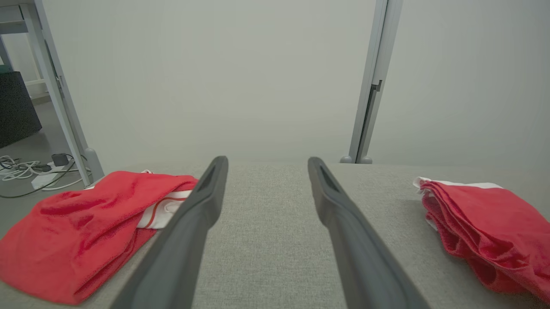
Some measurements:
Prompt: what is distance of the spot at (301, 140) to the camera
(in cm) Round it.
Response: 72 centimeters.

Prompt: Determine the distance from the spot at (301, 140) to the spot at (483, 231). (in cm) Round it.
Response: 55 centimeters.

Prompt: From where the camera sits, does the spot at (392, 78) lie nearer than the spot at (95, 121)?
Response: Yes.

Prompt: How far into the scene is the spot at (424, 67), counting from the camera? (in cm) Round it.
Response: 60 centimeters.

